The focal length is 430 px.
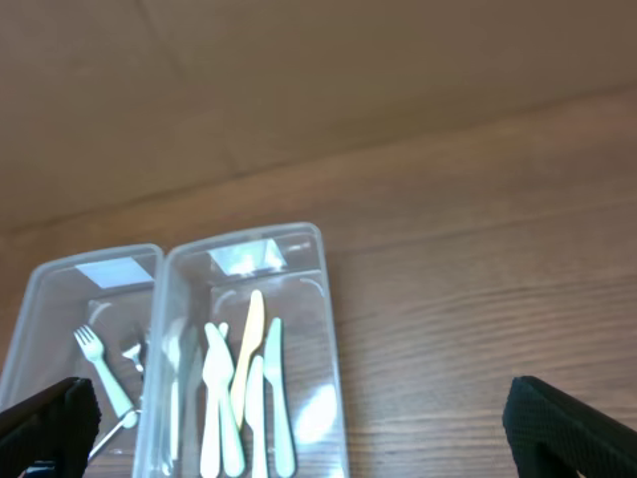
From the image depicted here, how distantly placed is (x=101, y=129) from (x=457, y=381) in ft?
1.752

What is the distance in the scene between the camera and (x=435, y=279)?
51.7 centimetres

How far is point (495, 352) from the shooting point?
0.464m

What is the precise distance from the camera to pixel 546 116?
1.963ft

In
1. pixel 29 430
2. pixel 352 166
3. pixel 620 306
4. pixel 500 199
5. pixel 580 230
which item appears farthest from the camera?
pixel 352 166

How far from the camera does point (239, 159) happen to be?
2.093ft

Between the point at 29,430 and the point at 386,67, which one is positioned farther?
the point at 386,67

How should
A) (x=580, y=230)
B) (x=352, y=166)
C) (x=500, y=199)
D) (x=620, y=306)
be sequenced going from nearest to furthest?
(x=620, y=306), (x=580, y=230), (x=500, y=199), (x=352, y=166)

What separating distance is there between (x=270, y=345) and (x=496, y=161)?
0.378 m

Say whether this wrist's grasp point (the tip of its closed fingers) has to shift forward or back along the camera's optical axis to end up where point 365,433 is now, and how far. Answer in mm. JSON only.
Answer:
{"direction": "forward", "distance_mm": 357}

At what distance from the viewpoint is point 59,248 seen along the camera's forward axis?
67.4 centimetres

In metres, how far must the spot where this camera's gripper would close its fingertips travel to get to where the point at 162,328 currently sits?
0.399

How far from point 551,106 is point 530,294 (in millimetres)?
282

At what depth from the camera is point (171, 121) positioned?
55.9 centimetres

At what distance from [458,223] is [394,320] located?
0.149 metres

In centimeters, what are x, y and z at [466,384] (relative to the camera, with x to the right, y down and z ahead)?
(15.3, 15.1, 45.5)

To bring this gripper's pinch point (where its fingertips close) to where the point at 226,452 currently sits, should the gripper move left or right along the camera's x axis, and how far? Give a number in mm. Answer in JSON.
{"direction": "left", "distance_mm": 94}

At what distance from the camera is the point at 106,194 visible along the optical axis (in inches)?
26.57

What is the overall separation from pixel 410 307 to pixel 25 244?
0.633 meters

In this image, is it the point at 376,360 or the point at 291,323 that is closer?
the point at 376,360

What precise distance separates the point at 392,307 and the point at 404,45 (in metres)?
0.305

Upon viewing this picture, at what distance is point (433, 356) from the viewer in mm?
475

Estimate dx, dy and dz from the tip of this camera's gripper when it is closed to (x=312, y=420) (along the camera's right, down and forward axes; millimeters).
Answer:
(-2, 162, 372)

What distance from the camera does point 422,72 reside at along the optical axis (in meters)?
0.538

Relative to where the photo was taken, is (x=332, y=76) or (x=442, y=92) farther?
(x=442, y=92)

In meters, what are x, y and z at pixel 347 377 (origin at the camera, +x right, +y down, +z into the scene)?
(0.031, 0.155, 0.483)

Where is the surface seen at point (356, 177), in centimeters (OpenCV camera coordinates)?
(5.3, -8.8, 61.5)
